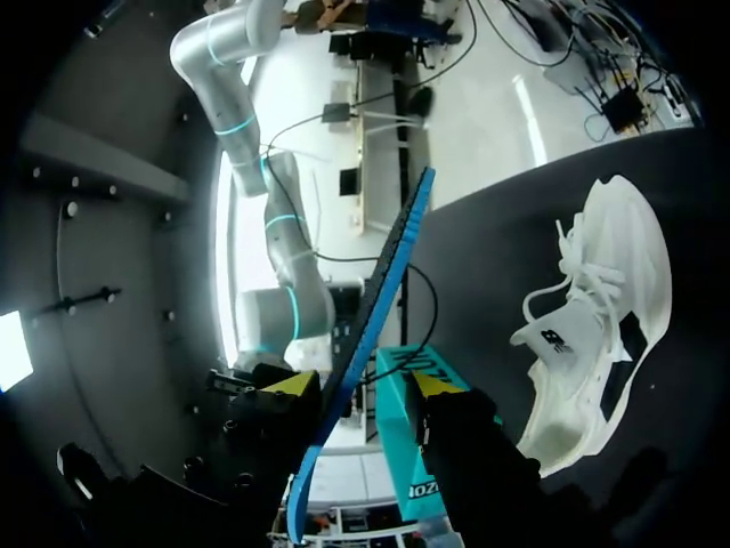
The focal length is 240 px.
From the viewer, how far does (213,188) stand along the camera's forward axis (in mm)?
2464

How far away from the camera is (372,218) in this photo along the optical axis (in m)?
3.144

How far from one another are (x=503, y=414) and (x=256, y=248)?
3258mm

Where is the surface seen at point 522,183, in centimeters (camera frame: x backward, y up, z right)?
(-28.1, 14.5, 23.8)

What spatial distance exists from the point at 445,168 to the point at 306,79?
9.073 ft

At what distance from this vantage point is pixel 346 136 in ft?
9.620

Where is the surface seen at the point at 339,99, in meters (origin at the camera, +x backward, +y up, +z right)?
(-2.847, 2.685, -0.362)

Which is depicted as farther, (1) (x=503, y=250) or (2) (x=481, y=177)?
(2) (x=481, y=177)

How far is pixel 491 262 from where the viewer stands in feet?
1.272

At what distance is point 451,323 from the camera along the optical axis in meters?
0.546

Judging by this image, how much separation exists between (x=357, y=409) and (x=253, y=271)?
244.9 centimetres

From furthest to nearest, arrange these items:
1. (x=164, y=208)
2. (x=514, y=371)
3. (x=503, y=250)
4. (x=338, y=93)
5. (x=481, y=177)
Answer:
(x=338, y=93), (x=164, y=208), (x=481, y=177), (x=503, y=250), (x=514, y=371)

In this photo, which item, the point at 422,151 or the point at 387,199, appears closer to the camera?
the point at 422,151

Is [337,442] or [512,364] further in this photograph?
[337,442]

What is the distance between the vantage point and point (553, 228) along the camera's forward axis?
0.766ft

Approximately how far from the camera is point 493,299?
38.2cm

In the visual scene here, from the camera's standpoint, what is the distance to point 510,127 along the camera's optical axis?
1059mm

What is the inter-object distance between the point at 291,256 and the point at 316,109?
3528mm

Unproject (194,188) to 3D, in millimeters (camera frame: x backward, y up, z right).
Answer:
(-2457, 1213, -2247)

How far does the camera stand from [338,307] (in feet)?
9.170

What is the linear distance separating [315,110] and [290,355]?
3.575 m

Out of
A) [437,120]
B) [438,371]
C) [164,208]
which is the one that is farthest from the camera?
[164,208]

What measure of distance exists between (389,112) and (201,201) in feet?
9.512
